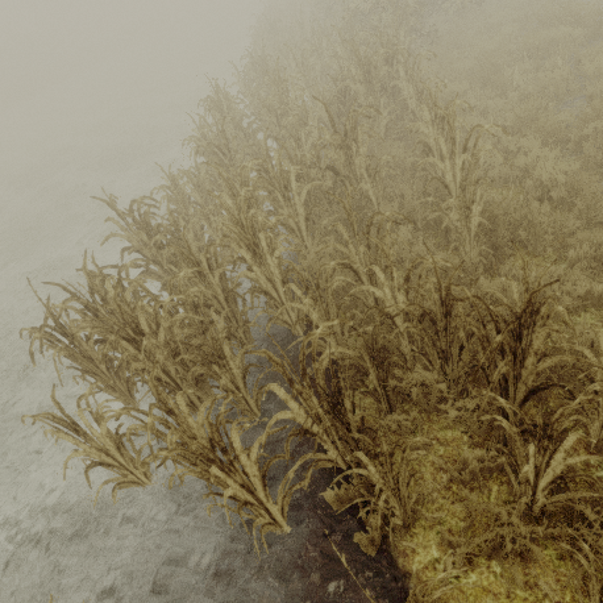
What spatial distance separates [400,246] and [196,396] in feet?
11.0

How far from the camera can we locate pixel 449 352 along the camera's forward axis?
3628mm

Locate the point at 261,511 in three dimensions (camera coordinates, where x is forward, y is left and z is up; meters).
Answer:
(3.37, 0.33, -1.74)

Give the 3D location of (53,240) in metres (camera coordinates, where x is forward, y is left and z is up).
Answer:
(11.61, 6.60, 1.58)

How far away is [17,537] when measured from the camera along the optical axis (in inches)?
182

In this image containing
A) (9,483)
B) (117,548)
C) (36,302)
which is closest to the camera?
(117,548)

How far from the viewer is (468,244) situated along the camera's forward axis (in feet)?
17.0

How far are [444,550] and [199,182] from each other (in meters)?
7.20

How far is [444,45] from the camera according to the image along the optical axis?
12.9m

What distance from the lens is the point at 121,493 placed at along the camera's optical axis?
4.63 m

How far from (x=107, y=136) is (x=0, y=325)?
13.9 metres

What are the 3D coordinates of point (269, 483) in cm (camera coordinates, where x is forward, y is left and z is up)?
(410, 32, -183)

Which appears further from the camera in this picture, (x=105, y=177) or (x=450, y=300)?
(x=105, y=177)

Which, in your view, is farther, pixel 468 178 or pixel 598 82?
pixel 598 82

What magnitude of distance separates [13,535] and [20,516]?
217mm

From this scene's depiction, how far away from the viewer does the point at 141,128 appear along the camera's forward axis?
62.3ft

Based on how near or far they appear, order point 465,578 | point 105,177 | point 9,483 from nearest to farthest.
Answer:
point 465,578, point 9,483, point 105,177

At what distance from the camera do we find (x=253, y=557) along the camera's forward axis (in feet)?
11.8

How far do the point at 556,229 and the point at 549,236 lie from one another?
38cm

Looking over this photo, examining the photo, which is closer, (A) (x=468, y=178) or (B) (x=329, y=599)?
(B) (x=329, y=599)

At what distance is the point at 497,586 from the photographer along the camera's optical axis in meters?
2.86

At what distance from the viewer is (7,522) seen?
4862 millimetres
